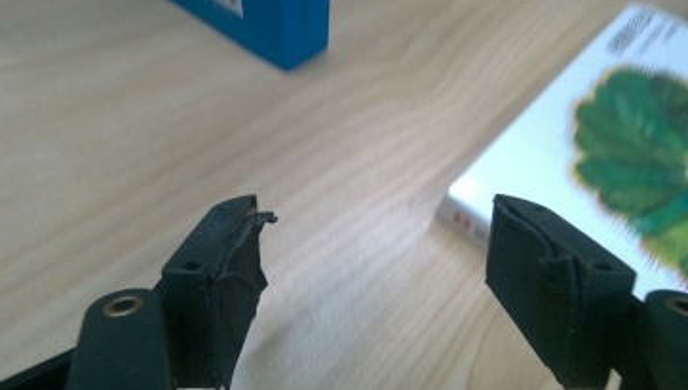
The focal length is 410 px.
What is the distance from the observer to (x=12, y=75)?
177mm

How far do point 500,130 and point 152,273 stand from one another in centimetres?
15.1

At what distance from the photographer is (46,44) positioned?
189mm

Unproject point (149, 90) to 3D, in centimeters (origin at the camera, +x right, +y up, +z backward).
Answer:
(-8.6, 4.6, -17.9)

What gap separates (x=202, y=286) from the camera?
6.6 centimetres

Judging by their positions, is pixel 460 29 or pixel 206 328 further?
pixel 460 29

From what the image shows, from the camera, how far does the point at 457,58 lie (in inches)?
8.14

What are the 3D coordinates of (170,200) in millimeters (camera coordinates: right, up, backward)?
(-64, -2, -150)

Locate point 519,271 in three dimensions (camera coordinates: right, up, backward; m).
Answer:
(0.037, -0.016, -0.087)

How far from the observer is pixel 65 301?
0.417ft

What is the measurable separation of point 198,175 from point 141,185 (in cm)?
2.1

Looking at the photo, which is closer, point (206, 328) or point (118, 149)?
point (206, 328)

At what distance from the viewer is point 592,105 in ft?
0.568

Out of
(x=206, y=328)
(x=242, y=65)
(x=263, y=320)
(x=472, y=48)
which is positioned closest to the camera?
(x=206, y=328)

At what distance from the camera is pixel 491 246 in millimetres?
98

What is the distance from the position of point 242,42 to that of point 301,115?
0.050 metres

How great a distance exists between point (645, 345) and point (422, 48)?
17.5cm

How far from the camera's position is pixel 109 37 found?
0.640 ft

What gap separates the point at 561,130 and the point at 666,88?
6.5 cm

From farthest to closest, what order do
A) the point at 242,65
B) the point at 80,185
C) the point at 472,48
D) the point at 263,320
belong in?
the point at 472,48
the point at 242,65
the point at 80,185
the point at 263,320

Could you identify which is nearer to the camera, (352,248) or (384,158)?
(352,248)

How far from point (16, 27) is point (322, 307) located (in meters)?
0.200

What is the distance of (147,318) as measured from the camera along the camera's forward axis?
0.059m
